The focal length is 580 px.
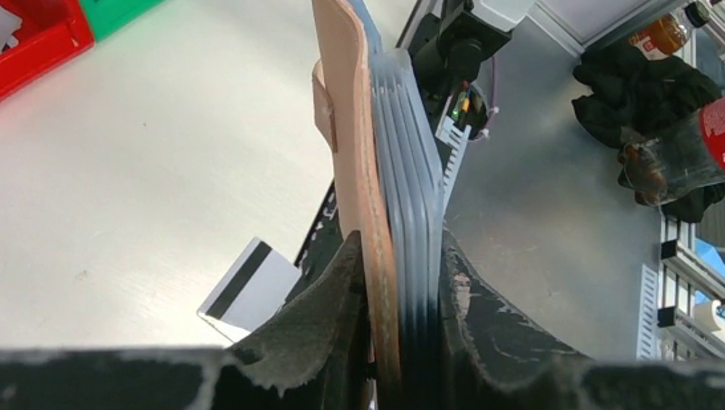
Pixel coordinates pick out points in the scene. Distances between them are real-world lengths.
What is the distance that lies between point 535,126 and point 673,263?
304 millimetres

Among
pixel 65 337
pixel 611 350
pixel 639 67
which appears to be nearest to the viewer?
pixel 65 337

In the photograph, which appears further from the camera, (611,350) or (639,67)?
(639,67)

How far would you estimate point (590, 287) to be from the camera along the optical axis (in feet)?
2.392

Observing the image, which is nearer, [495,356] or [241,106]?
[495,356]

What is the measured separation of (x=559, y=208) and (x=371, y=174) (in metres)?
0.681

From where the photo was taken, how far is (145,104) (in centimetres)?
50.9

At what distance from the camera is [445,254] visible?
122 mm

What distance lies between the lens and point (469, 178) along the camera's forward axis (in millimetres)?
680

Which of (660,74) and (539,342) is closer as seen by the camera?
(539,342)

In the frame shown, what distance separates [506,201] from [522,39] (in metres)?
0.284

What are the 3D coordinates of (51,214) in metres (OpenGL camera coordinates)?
(-0.230, -0.006, -0.446)

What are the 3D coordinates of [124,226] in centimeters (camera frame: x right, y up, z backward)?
(-18.6, -1.6, -46.9)

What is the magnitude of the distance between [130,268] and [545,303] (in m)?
0.456

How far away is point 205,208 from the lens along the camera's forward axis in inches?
19.97

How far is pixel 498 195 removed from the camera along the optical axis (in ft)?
2.281

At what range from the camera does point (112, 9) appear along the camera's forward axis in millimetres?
481

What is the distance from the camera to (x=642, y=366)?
1.30 inches

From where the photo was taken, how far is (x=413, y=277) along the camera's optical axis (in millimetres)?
115

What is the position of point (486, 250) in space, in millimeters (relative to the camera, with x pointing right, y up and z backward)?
(144, -52, -658)

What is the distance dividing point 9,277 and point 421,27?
508 millimetres

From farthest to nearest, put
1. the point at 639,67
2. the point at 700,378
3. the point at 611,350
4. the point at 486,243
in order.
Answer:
the point at 639,67 > the point at 611,350 > the point at 486,243 > the point at 700,378

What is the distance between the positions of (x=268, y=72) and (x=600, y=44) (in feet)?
1.898
